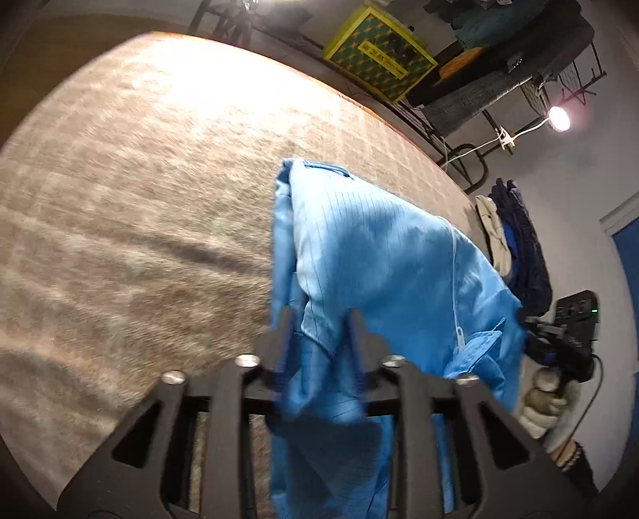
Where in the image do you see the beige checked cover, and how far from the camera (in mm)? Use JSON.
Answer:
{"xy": [139, 179], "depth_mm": 136}

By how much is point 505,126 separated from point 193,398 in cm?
194.4

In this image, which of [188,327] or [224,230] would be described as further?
[224,230]

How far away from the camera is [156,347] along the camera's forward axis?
0.11m

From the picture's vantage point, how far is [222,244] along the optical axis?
0.509 ft

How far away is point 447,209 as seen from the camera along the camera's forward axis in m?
0.40

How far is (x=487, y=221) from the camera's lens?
509mm

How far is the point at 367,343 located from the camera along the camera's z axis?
94 mm

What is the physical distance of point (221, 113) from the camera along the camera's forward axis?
204 mm

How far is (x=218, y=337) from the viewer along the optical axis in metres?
0.13

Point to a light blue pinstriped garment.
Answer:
[380, 255]

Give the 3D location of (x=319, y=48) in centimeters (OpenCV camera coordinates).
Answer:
(-0.6, -80.4, 70.9)

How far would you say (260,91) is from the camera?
254mm

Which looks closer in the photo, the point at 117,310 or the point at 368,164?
the point at 117,310

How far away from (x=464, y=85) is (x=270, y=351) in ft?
3.42

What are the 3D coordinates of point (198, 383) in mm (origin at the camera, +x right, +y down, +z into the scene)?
(-43, 45, 68)

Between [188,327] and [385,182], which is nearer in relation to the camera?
[188,327]

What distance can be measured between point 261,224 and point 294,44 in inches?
34.66

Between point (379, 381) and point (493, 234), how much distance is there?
1.890 feet
